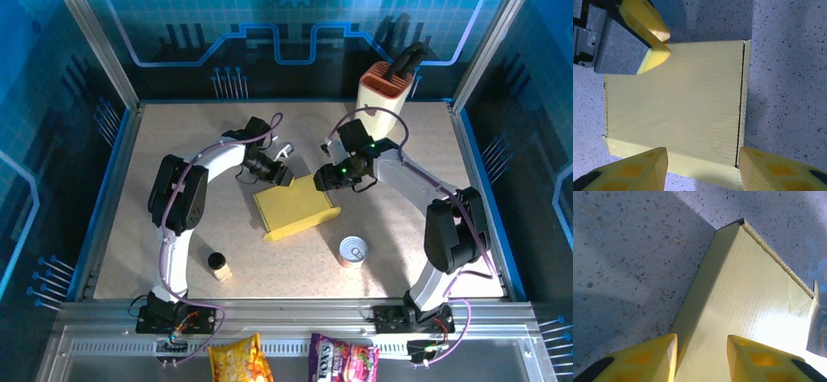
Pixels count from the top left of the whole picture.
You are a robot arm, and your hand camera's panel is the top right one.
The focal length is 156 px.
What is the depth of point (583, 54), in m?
0.134
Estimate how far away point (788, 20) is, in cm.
16.5
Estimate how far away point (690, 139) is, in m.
0.182
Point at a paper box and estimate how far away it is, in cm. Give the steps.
Location: (676, 108)
Edges: (671, 172), (678, 43)
Apparent size = √((678 − 671)² + (172 − 43)²) = 129 px
Physical size ≈ 16.0 cm
Depth = focal length × physical size / apparent size = 156 × 16.0 / 129 = 19.3 cm
